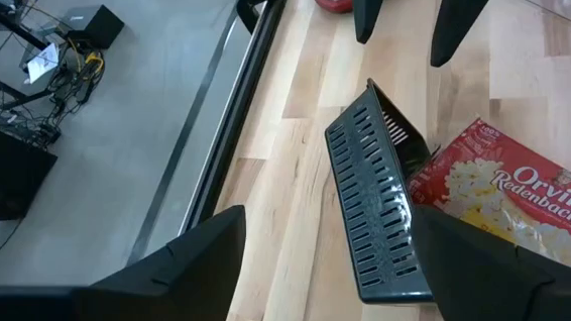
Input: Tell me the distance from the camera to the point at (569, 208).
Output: 20.9 centimetres from the camera.
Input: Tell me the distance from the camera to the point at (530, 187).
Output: 22.2 centimetres from the camera.
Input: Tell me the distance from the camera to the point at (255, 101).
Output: 42.8 centimetres from the camera.
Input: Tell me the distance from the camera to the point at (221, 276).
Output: 8.3 centimetres from the camera.
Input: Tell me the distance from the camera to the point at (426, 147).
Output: 29.0 centimetres from the camera.
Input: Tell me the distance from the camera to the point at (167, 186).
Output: 174.6 centimetres from the camera.
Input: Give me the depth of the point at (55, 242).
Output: Roughly 193.5 centimetres.
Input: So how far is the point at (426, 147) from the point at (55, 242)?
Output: Close to 224.7 centimetres.
